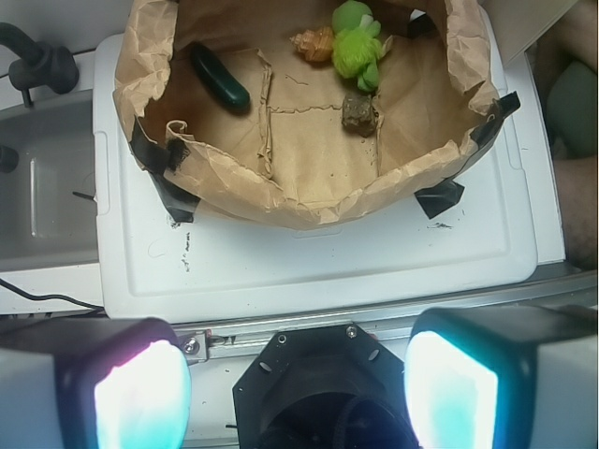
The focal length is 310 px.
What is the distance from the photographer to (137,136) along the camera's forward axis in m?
0.169

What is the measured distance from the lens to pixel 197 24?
0.254 metres

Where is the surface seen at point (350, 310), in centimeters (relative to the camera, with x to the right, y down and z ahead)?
(6.0, 7.4, 28.0)

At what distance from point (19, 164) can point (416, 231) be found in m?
0.447

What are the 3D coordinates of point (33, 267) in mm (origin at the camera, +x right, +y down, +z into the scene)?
(-275, 41, 319)

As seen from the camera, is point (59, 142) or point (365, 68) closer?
point (365, 68)

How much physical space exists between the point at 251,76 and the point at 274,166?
0.089m

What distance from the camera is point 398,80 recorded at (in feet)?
0.924

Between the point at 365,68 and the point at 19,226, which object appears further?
the point at 19,226

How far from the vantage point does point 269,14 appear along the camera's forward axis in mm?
266

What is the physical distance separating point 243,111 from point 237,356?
0.231 metres

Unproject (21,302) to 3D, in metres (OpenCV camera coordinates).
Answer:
(-0.290, 0.081, 0.315)

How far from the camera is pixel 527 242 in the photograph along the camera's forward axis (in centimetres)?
28.1

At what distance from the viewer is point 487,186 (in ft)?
0.940

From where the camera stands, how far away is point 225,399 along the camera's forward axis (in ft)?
0.946

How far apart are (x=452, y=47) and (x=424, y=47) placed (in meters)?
0.106

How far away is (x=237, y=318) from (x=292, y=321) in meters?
0.052

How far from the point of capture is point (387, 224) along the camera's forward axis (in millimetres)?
286

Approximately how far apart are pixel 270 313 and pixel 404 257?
0.135 metres

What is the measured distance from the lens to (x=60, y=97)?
1.087 ft
